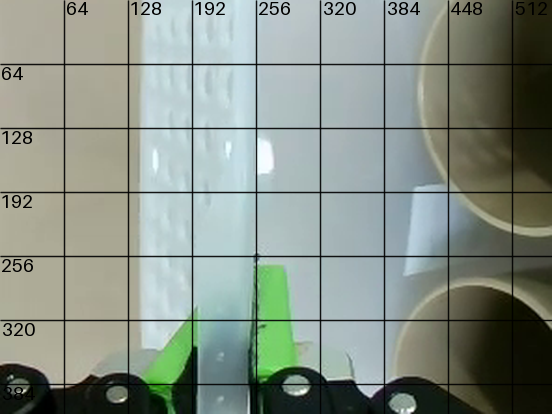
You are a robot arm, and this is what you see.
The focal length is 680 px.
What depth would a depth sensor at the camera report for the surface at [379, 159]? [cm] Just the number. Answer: 24.7
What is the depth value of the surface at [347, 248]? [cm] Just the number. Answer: 25.5
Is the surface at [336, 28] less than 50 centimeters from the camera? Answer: yes
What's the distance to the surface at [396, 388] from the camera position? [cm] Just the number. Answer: 11.6
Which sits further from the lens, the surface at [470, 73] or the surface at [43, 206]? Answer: surface at [43, 206]
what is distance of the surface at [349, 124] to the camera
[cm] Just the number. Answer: 23.6
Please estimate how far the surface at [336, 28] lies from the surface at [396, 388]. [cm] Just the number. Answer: 14.0
